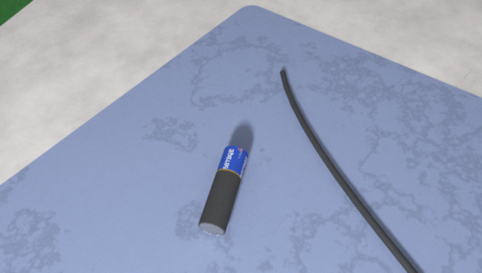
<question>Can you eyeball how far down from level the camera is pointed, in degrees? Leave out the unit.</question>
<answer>52</answer>
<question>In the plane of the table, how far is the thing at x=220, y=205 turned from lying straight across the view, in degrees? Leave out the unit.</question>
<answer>75</answer>
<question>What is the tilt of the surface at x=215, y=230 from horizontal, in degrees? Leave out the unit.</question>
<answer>90</answer>
